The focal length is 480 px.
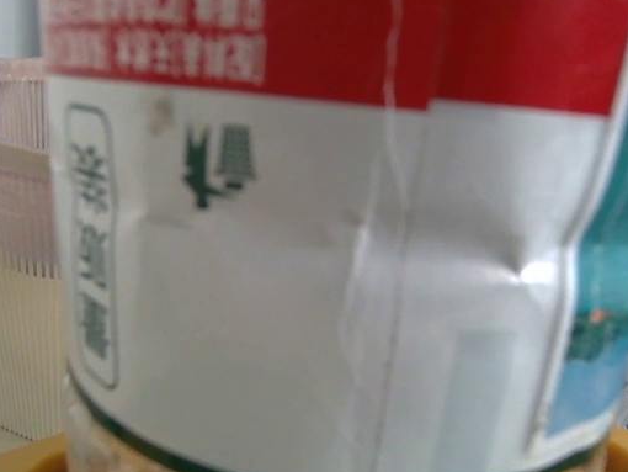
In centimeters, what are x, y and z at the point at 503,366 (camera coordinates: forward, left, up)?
(5.5, -2.2, -1.5)

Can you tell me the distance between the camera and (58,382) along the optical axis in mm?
416

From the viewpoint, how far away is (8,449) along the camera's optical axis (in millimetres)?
440

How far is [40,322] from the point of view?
37.9 cm

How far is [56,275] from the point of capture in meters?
0.359

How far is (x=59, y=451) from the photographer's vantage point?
72 millimetres

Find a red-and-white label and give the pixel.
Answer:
[340,268]

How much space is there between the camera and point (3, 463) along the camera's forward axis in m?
0.068

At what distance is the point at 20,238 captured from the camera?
0.339 meters

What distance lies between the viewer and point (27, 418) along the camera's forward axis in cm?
43.8

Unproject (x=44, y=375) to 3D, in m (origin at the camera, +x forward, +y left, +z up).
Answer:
(0.409, 0.229, -0.119)
